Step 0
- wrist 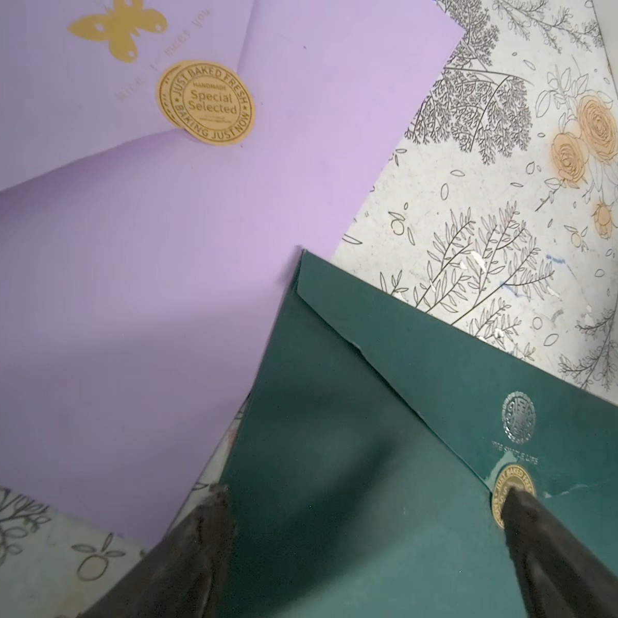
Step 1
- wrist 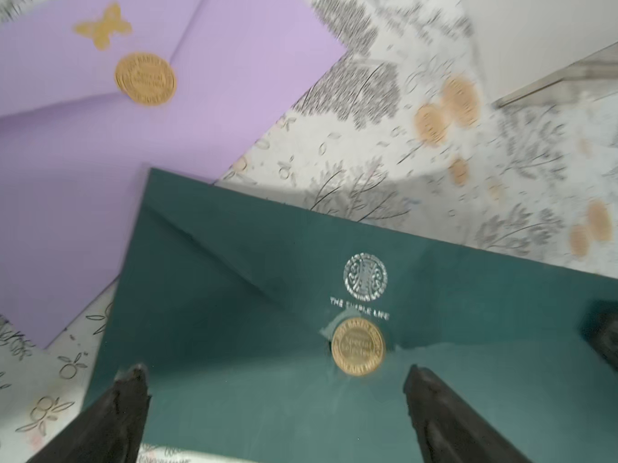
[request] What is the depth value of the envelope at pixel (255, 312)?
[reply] Approximately 141 mm.
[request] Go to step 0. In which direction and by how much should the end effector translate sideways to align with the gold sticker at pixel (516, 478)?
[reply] Something like 65 mm right.
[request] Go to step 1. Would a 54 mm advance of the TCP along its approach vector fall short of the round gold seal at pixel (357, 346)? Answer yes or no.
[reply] no
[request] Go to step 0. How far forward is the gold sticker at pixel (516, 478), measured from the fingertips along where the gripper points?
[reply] Approximately 38 mm.
